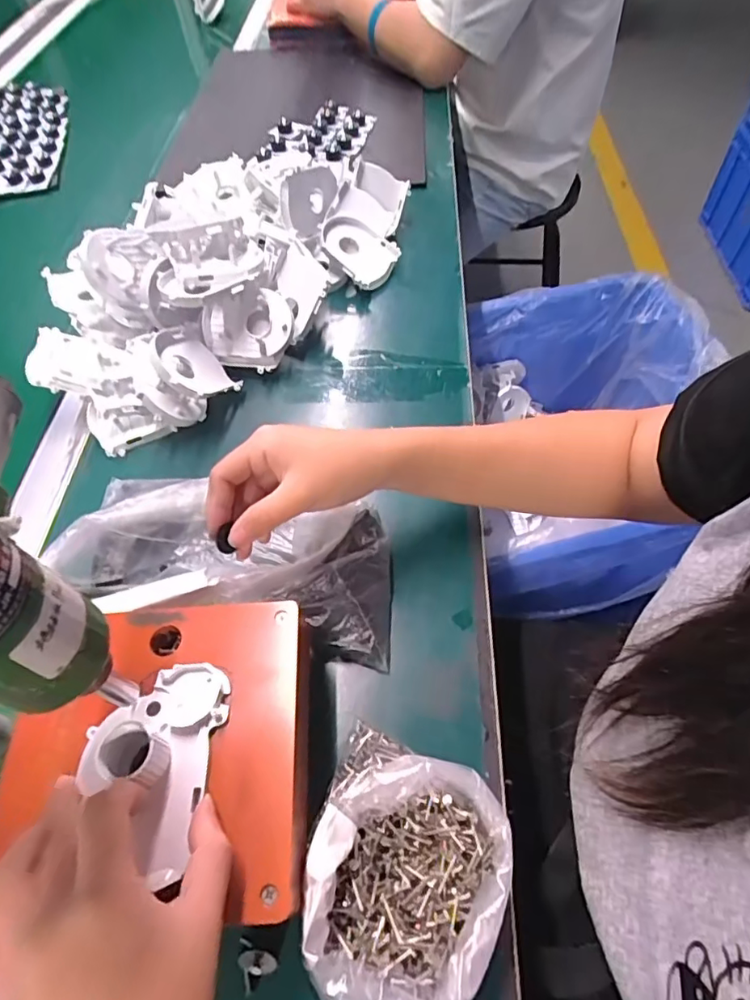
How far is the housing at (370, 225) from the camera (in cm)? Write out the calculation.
Endpoints: (392, 176), (341, 279)
Physical size: about 13.1 cm
Size in pixels = sqrt((392 - 341)^2 + (279 - 176)^2) = 115 px
Focal length: about 540 px
Depth = focal length * physical size / size in pixels = 540 * 13.1 / 115 = 61.5 cm
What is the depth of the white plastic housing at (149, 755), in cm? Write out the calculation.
Endpoints: (212, 665), (149, 888)
Physical size: about 11.4 cm
Size in pixels = sqrt((212 - 149)^2 + (888 - 665)^2) = 232 px
Depth = focal length * physical size / size in pixels = 540 * 11.4 / 232 = 26.5 cm
